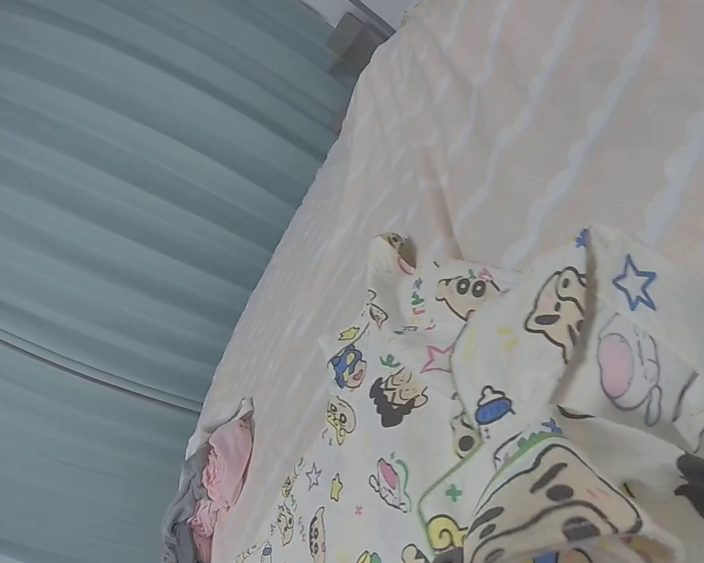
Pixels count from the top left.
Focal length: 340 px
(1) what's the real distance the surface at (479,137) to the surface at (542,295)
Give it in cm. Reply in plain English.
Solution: The 3D distance between the surface at (479,137) and the surface at (542,295) comes to 20.6 cm.
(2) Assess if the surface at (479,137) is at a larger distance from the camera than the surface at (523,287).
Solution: yes
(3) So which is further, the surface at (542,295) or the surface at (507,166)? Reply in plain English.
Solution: Comparing how far the surface at (542,295) and the surface at (507,166) are from the camera, the farther is the surface at (507,166).
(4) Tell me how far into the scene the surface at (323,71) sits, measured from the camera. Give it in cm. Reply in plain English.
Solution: The camera depth at the surface at (323,71) is 146.1 cm.
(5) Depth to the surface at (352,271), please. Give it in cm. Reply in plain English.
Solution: Relative to the camera, the surface at (352,271) sits at a depth of 44.9 cm.
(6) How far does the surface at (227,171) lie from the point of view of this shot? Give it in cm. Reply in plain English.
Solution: From where the picture was taken, the surface at (227,171) is about 141.3 cm away.
